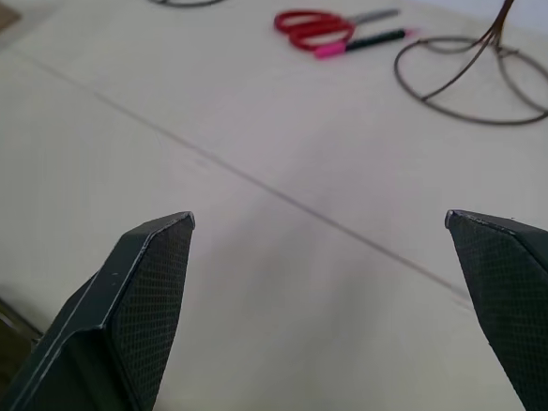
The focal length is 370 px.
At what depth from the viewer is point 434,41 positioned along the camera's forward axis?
1.423 ft

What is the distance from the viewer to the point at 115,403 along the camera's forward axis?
0.203 feet

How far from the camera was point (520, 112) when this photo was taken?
35.6cm

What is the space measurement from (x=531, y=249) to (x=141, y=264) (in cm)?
7.4

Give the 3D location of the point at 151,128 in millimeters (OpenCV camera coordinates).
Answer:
(-110, -70, 329)

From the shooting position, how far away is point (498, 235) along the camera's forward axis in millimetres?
80

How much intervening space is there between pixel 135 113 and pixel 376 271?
25.7 centimetres

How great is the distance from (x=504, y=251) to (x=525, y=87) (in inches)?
15.51

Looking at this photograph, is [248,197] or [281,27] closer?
[248,197]

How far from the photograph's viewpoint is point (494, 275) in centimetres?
8.2

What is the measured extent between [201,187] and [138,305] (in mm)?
221

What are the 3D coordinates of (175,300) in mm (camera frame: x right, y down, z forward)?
(-23, 22, 86)

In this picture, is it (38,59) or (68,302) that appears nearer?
(68,302)

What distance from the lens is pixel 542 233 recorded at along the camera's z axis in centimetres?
7.5

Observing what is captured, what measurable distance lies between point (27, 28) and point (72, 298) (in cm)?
52.4

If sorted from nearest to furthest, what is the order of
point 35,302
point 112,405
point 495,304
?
point 112,405 < point 495,304 < point 35,302

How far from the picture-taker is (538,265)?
68mm

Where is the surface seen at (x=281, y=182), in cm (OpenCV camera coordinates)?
(0.6, -1.8, 29.0)

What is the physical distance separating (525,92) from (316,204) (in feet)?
0.894

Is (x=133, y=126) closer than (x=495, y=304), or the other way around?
(x=495, y=304)

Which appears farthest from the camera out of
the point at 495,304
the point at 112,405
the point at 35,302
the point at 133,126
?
the point at 133,126

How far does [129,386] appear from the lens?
0.205 ft

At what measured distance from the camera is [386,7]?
0.484m
